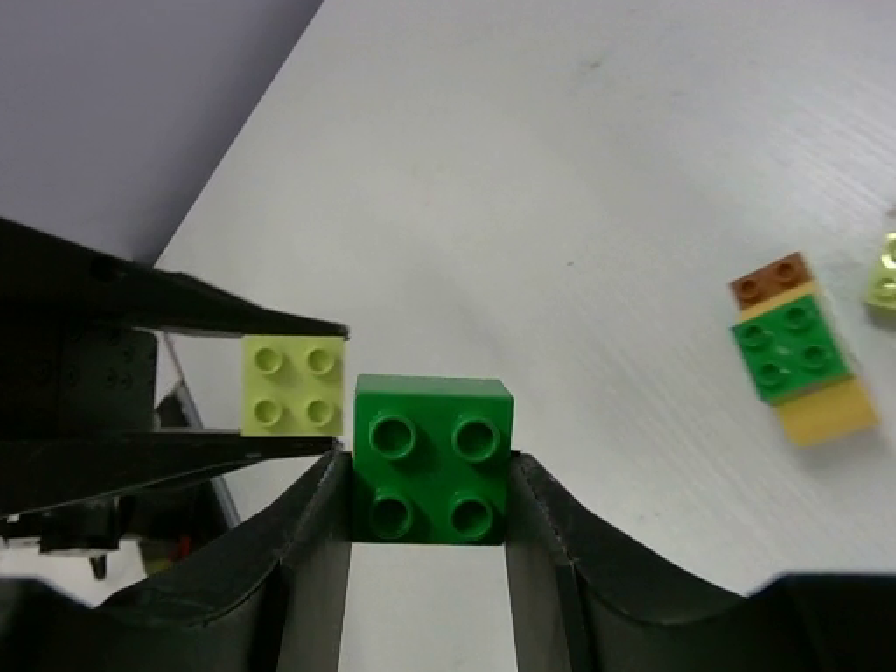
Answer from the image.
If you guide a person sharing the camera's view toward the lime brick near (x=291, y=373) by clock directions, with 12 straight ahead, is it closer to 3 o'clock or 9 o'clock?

9 o'clock

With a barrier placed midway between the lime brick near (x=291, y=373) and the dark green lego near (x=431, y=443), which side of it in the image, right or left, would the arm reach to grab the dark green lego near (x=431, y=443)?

right

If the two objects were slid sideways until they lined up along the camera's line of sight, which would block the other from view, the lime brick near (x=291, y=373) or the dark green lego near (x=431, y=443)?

the dark green lego

